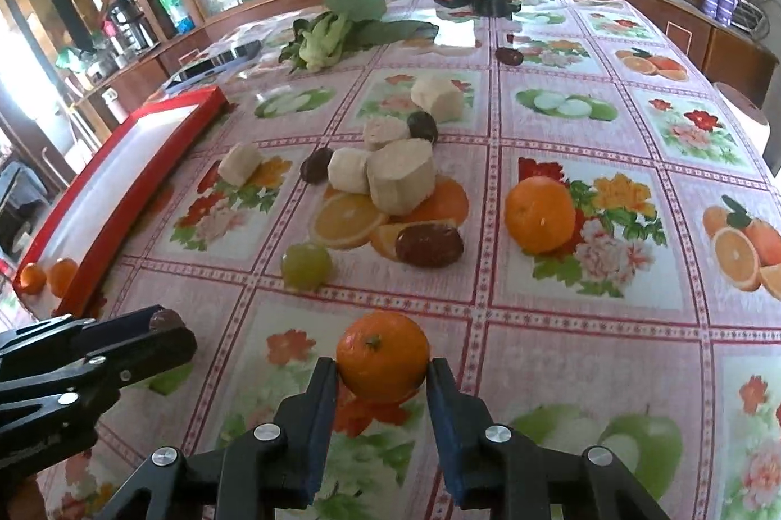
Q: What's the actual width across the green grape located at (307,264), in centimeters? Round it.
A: 3 centimeters
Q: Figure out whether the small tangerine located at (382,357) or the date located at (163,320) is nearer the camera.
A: The small tangerine is closer.
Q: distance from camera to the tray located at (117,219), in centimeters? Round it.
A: Depth: 22 centimeters.
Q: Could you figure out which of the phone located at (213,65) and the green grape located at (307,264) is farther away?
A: The farther one is the phone.
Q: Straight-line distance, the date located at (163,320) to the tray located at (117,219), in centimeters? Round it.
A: It comes to 15 centimeters.
